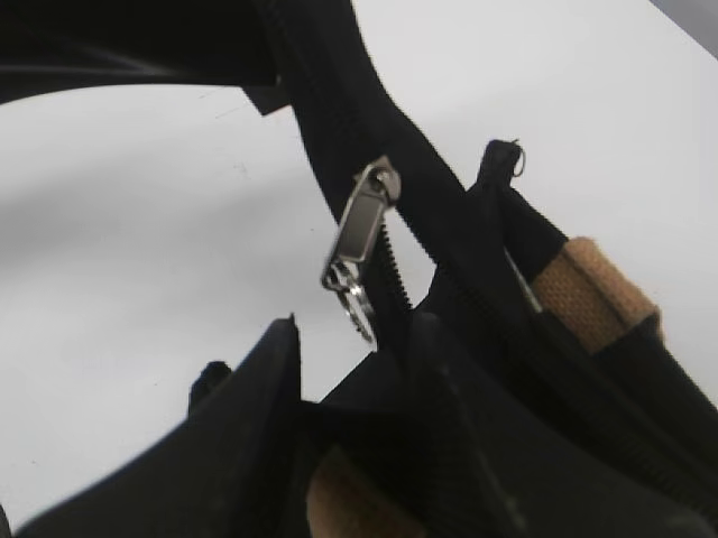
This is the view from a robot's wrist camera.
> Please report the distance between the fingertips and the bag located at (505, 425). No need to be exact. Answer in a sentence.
The bag located at (505, 425) sits 5 cm from the gripper's fingertips.
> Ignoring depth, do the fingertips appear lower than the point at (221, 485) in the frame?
No.
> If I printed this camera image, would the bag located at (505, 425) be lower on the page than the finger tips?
Yes.
